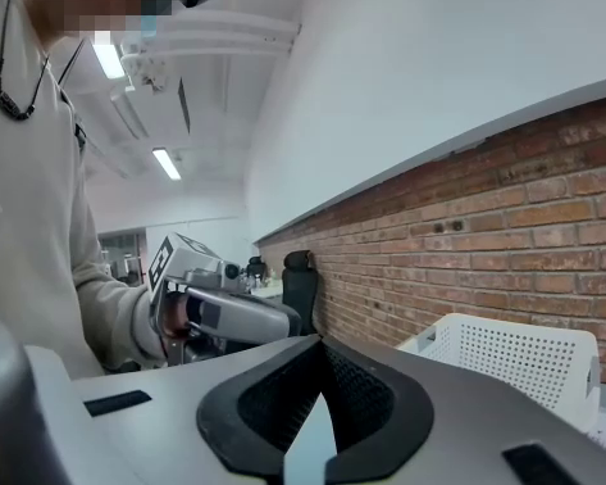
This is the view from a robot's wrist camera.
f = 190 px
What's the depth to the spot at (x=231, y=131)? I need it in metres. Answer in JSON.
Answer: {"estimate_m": 2.705}
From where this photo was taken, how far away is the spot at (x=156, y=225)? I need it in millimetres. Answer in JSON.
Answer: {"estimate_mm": 3876}
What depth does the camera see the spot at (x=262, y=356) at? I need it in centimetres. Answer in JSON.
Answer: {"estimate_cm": 8.5}
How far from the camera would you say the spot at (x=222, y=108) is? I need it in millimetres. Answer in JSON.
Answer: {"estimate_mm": 2161}
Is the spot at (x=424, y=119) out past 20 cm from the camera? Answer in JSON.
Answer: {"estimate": true}
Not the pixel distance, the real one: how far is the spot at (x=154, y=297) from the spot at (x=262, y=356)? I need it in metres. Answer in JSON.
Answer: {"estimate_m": 0.163}
